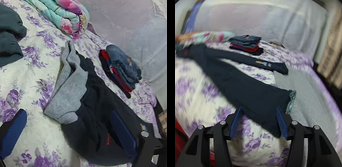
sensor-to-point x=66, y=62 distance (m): 0.201
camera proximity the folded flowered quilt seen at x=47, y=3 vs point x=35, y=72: point x=35, y=72
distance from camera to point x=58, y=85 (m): 0.164
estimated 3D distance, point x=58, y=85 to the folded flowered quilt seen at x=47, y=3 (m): 0.339
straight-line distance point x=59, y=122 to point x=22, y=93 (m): 0.057
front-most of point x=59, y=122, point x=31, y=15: point x=59, y=122
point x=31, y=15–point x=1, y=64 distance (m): 0.224
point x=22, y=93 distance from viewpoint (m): 0.115
